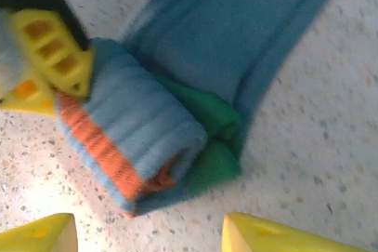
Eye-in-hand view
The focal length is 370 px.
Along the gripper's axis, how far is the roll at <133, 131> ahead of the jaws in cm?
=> 6.1
